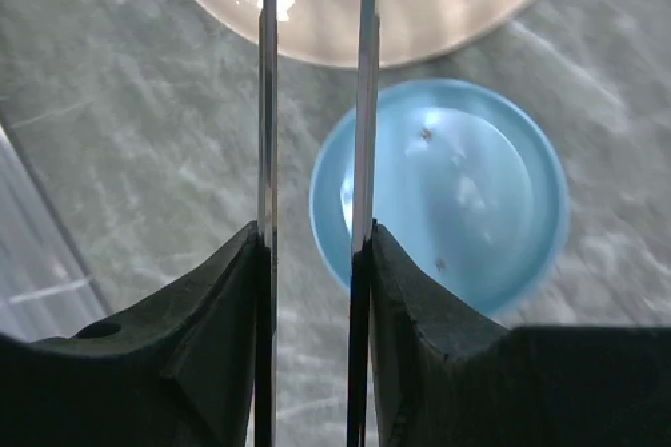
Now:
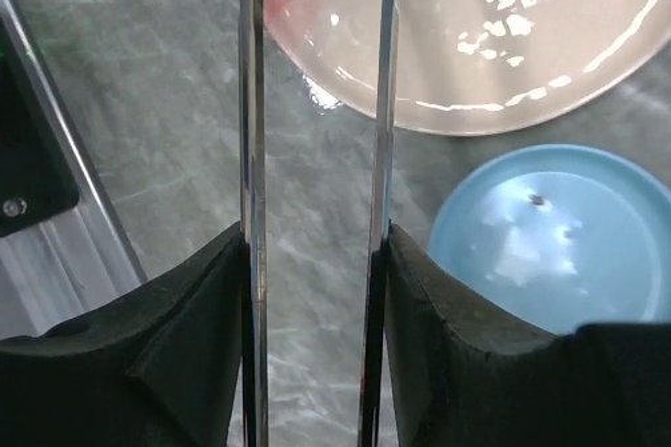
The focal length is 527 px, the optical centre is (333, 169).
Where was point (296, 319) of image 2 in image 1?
[199, 245]
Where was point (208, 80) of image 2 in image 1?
[101, 2]
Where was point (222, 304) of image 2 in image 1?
on the gripper
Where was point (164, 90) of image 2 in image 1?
[55, 10]
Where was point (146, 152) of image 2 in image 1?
[41, 76]
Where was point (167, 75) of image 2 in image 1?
out of view
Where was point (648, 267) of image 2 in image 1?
[523, 201]
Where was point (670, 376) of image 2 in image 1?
on the gripper
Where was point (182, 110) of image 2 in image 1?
[75, 32]
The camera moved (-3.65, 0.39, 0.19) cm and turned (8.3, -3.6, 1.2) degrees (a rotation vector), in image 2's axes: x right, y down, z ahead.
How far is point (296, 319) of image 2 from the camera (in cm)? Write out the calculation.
Same point in image 1: (199, 245)
Lens distortion: small
Without the rotation = (199, 245) rotated by (-8.3, 3.6, -1.2) degrees = (233, 326)
Disparity in x = 233 − 296 = -63 px
Pixels from centre = 233 − 333 = -100 px
Depth = (focal length × move right − pixels from centre × move ahead) / disparity = (527 × (-3.65) − (-100) × 0.19) / (-63) = (-1923.55 − (-19)) / (-63) = -1904.55 / (-63) = 30.2 cm
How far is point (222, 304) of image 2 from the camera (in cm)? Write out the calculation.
Same point in image 1: it moves with the camera, so can't triangulate
Depth by eye ≈ 11.1 cm
